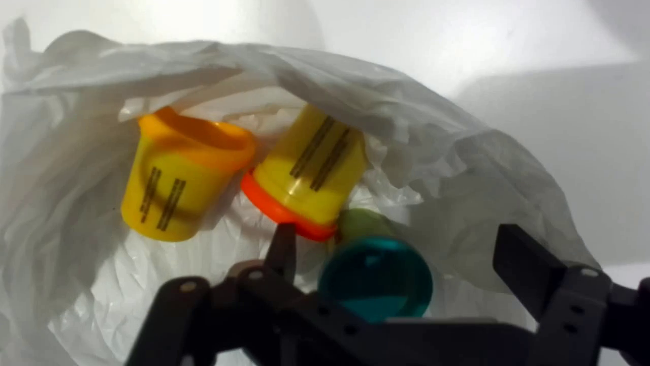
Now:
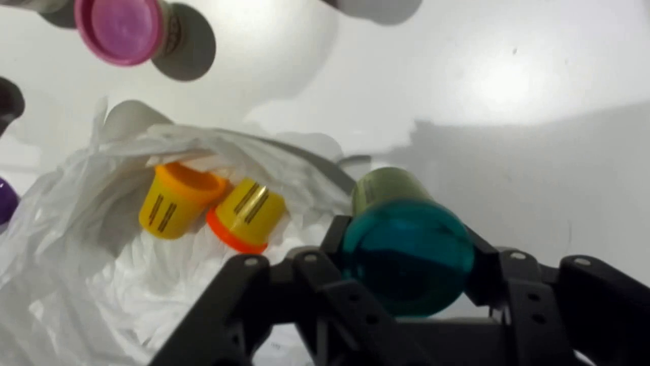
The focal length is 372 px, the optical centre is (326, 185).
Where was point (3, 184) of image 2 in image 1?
out of view
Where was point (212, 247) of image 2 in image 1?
[241, 245]
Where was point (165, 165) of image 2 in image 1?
[155, 114]
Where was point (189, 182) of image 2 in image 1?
[201, 137]
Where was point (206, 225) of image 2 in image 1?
[229, 212]
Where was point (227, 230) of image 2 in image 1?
[279, 204]
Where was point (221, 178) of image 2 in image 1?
[247, 130]
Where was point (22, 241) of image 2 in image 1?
out of view
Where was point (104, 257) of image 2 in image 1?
[74, 288]
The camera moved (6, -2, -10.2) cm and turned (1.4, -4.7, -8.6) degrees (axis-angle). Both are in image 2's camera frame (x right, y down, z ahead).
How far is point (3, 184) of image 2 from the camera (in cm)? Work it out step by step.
Same point in image 1: out of view, so can't triangulate
Estimated depth: about 31.1 cm
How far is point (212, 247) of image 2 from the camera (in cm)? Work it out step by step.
Same point in image 1: (241, 245)
Lens distortion: small
With the camera's turn undone = (241, 245) rotated by (-1.4, 4.7, 8.6) degrees = (264, 242)
Shift in x = 264 - 212 = 52 px
Pixels from centre = 264 - 326 = -62 px
Depth = (focal length * move right - pixels from centre * move ahead) / shift = (372 * 6 - (-62) * (-10.2)) / 52 = (2232 - 632.4) / 52 = 1599.6 / 52 = 30.8 cm
